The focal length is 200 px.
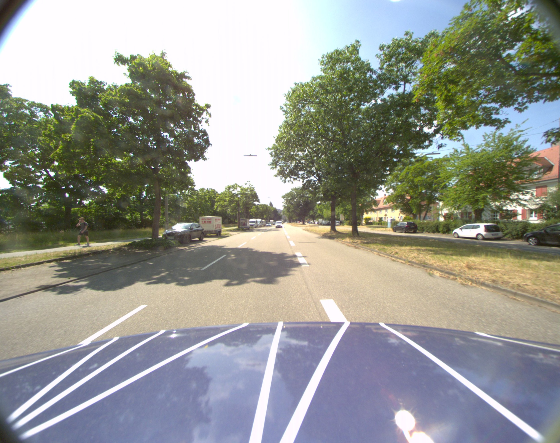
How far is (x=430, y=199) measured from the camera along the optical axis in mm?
28623

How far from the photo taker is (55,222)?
899 inches

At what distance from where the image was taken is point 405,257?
25.5 feet

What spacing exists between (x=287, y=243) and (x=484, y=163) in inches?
801

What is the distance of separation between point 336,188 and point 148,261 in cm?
1191

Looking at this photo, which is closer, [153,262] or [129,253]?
[153,262]

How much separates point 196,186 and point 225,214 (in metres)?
28.0

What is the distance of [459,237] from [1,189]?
4820 cm

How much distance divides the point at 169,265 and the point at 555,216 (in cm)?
2710

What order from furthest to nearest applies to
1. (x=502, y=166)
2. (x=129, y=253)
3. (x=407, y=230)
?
(x=407, y=230), (x=502, y=166), (x=129, y=253)

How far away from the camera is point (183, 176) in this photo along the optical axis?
13585 millimetres

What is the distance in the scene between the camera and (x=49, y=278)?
6.34 meters

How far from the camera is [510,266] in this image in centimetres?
583

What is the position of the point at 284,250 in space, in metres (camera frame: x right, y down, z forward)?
(0.22, 1.56, 11.64)

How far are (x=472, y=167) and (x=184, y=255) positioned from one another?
2824 cm

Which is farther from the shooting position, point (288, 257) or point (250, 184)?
point (250, 184)

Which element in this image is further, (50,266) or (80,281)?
(50,266)

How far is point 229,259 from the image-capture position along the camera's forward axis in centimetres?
934

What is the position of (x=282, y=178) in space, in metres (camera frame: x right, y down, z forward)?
(0.18, -4.81, 21.21)

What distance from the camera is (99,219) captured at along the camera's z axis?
28.8 metres

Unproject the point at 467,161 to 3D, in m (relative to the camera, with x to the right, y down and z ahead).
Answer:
(18.59, -6.16, 19.60)

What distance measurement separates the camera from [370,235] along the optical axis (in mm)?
18973

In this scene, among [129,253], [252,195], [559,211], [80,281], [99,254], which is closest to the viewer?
[80,281]
